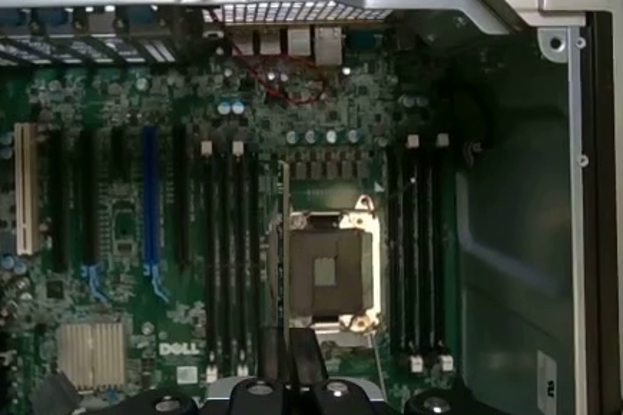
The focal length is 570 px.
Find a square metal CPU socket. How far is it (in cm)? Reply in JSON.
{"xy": [330, 259], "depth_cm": 38.4}
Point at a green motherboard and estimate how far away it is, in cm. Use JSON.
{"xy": [162, 205], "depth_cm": 38.4}
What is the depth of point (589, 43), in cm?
23.7
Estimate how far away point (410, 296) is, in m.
0.38
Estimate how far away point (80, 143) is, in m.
0.38
